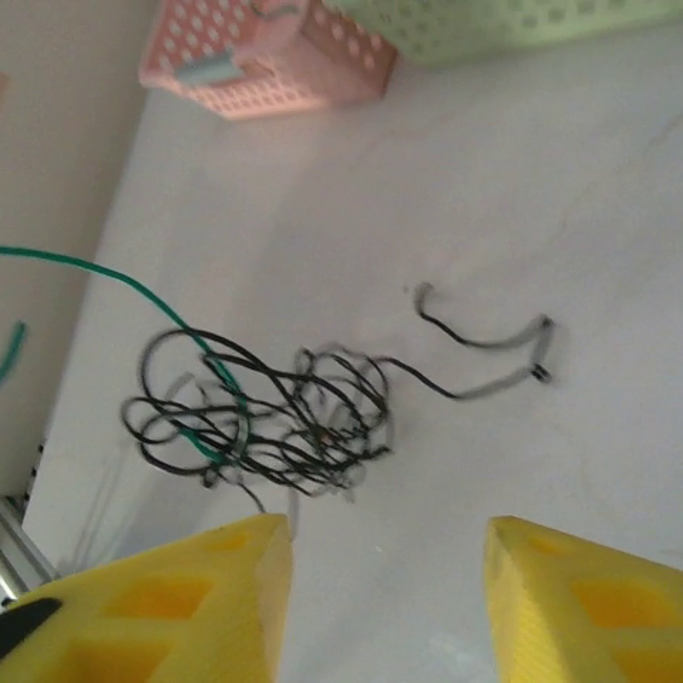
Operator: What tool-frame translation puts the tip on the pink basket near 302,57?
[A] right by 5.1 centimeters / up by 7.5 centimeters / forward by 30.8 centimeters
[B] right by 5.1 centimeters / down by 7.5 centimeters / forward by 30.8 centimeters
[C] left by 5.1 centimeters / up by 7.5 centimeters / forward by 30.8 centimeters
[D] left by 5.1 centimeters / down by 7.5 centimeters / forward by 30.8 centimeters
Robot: C
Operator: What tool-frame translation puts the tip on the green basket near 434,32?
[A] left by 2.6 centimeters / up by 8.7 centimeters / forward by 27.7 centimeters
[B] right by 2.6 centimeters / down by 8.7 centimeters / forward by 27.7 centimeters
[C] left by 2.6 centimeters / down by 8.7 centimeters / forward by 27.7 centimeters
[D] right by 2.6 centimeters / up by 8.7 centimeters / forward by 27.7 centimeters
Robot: D
